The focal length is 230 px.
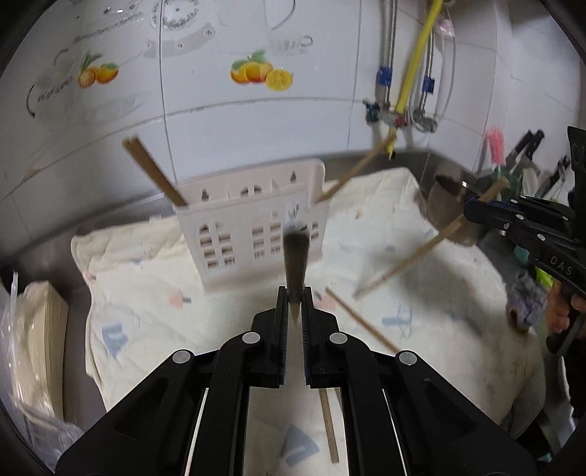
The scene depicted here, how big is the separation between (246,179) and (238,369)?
0.823 feet

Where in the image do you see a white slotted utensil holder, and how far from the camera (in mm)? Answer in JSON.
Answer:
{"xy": [253, 223], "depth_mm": 249}

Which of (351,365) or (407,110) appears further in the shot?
(407,110)

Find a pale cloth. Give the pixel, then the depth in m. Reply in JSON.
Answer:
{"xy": [421, 311], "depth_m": 0.278}

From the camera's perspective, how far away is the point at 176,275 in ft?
1.007

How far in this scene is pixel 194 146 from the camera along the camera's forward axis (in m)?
0.292

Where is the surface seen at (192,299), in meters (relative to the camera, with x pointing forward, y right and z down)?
(0.283, -0.143, 0.088)

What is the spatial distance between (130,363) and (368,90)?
1.953 feet

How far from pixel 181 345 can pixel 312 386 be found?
23.6 centimetres

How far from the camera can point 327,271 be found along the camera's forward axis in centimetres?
33.8

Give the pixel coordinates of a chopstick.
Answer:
[296,256]

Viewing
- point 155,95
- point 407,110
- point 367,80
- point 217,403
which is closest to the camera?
point 217,403

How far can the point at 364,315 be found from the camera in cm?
27.9

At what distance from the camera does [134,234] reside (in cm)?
26.7

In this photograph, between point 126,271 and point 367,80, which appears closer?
point 126,271

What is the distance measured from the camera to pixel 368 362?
6.4 centimetres

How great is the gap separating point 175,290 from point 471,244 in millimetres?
570

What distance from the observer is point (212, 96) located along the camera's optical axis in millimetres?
258

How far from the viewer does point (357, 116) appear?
39.2 cm

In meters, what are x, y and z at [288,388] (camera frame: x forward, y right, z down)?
(0.204, -0.008, 0.165)
